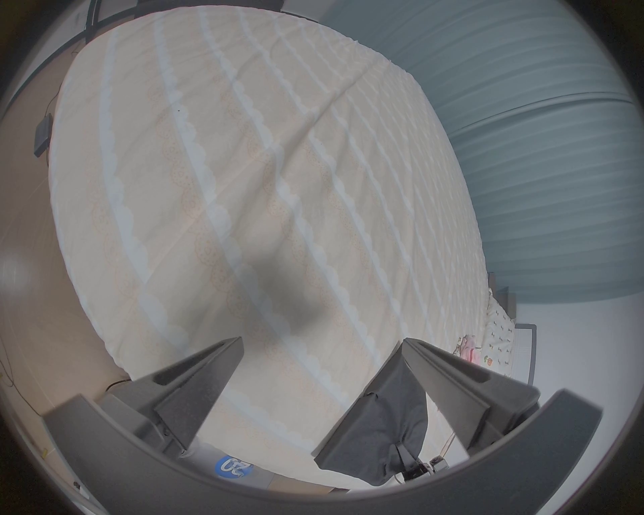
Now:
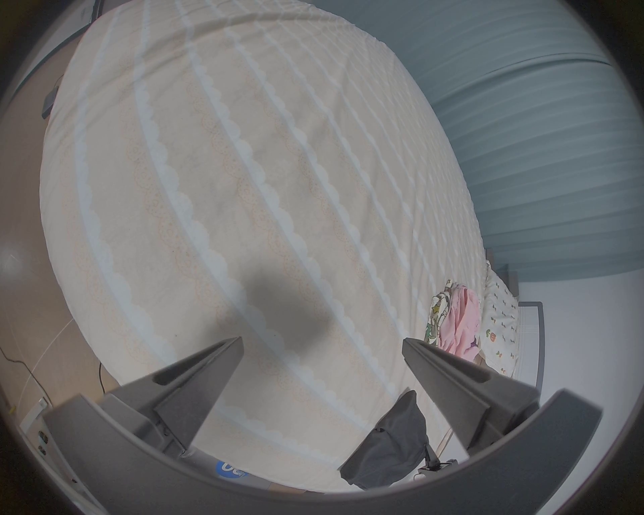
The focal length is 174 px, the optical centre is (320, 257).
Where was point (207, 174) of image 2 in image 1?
[355, 374]
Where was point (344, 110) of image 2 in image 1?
[416, 246]
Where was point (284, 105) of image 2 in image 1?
[387, 278]
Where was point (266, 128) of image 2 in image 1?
[380, 314]
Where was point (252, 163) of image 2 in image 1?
[375, 351]
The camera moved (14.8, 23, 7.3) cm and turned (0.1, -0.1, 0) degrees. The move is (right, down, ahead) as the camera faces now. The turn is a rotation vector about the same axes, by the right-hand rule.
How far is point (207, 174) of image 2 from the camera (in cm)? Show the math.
Same point in image 1: (355, 374)
Lens distortion: too large to triangulate
Depth ≈ 13.0 cm
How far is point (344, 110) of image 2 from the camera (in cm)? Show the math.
Same point in image 1: (416, 246)
Lens distortion: too large to triangulate
Depth ≈ 24.2 cm
